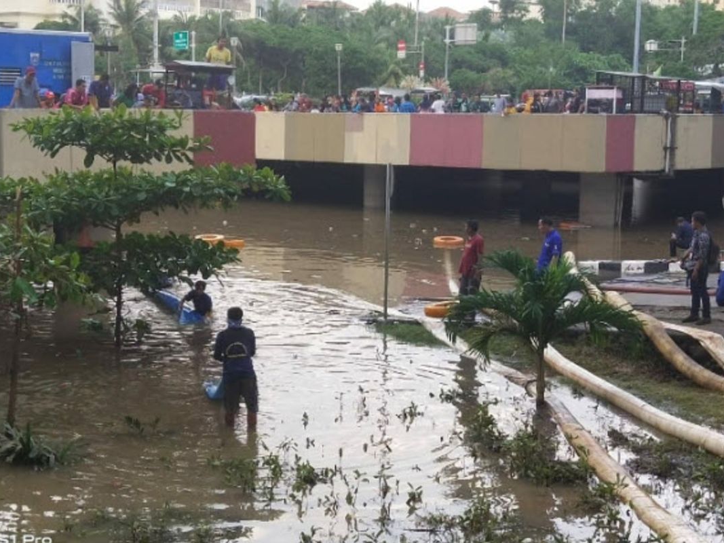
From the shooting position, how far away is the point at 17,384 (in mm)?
13740

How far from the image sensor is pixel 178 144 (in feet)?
48.6

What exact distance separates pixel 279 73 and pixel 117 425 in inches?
2608

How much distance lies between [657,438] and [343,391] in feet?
12.0

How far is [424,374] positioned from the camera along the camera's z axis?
47.9 ft

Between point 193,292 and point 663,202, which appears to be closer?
point 193,292

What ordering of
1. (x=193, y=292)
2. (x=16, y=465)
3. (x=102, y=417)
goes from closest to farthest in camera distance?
1. (x=16, y=465)
2. (x=102, y=417)
3. (x=193, y=292)

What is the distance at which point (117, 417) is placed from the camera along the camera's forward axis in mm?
12447

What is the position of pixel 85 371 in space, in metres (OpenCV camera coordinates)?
(-3.24, 1.17, 14.58)

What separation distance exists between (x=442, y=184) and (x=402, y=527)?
2937cm

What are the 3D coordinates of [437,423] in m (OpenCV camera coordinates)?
(0.74, 1.50, 12.30)

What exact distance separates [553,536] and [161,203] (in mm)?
7618

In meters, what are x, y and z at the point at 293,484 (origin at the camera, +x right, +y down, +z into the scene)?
(-0.55, 1.72, 10.03)

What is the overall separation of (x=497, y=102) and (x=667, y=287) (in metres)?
19.2

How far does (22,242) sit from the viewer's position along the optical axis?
398 inches

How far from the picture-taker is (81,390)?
13.6 meters

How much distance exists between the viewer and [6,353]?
50.8ft

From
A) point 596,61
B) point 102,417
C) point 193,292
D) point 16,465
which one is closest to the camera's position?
point 16,465

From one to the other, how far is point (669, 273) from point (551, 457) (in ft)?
34.5

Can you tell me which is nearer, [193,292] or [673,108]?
[193,292]

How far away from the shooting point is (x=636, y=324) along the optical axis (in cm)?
1239

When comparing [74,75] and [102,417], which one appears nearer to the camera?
[102,417]

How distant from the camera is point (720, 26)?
212 ft
